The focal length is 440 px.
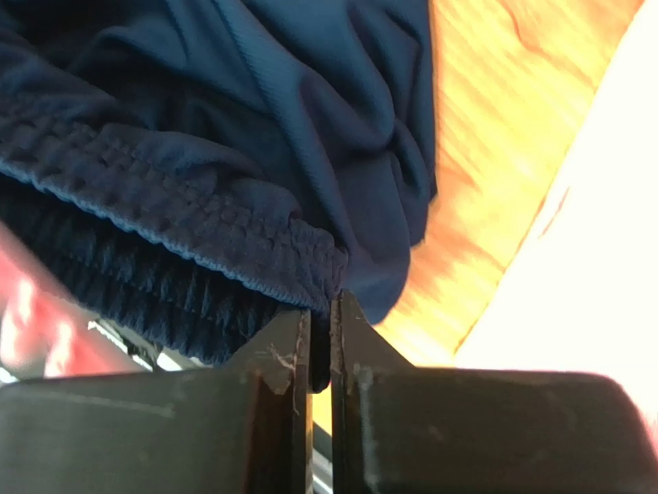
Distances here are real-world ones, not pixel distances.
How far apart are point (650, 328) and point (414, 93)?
0.555 feet

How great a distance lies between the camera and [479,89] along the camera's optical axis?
0.210 metres

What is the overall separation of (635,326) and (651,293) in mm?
19

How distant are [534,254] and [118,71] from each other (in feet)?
0.741

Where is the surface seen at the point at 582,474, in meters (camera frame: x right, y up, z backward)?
(0.017, -0.015, -0.030)

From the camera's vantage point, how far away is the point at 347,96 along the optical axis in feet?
0.646

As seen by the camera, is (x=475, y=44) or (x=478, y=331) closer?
(x=475, y=44)

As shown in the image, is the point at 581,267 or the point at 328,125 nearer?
the point at 328,125

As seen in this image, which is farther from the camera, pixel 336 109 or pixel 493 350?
pixel 493 350

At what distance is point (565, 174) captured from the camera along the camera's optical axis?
0.707 ft

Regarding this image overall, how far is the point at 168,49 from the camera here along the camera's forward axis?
200 millimetres

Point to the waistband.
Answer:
(307, 269)

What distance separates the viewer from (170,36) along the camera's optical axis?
200mm

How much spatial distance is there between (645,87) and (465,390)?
22.2 cm

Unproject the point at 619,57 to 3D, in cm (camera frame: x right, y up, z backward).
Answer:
(12.8, 8.3, -19.3)

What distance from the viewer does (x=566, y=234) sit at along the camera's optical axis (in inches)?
8.84

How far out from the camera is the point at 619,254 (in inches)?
8.71

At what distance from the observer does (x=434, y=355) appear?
0.881 ft
